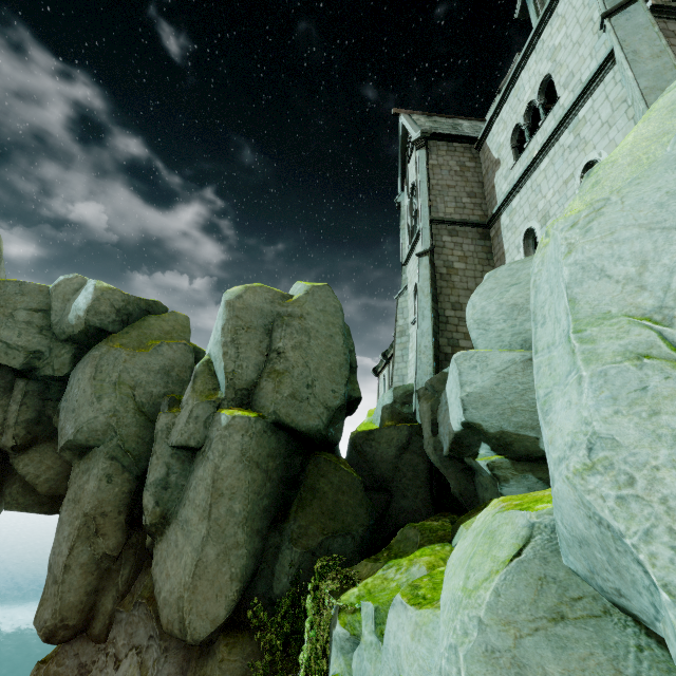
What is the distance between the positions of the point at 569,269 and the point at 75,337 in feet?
40.6

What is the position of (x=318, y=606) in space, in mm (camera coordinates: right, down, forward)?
(-381, 5244, 6594)

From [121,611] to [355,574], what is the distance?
6.27m

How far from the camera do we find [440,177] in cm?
1739

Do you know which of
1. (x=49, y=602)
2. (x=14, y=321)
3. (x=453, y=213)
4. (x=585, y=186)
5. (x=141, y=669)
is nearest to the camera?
(x=585, y=186)

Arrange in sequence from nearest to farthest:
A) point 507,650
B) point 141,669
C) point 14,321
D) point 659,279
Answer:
point 659,279 < point 507,650 < point 141,669 < point 14,321

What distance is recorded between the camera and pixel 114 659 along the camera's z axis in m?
8.09

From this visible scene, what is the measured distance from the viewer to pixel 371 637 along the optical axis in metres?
5.03

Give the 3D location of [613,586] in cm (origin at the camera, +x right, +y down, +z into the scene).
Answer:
(154, 139, 189)

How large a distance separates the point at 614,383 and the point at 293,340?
8.52m

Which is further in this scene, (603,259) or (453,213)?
(453,213)

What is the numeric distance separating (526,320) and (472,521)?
15.0 ft

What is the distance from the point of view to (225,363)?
9.12 metres

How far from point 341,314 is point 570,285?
30.8ft

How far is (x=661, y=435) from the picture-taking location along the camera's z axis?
1.68 meters

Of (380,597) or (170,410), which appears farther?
(170,410)

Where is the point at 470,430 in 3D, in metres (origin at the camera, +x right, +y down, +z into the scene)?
(3.05, 2.13, 7.78)

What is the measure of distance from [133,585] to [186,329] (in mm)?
7783

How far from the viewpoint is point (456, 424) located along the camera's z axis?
8.01 metres

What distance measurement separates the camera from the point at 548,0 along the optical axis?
1258 cm

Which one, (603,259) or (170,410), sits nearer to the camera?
(603,259)

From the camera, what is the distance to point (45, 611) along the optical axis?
8.44 metres

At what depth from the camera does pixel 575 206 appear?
132 inches
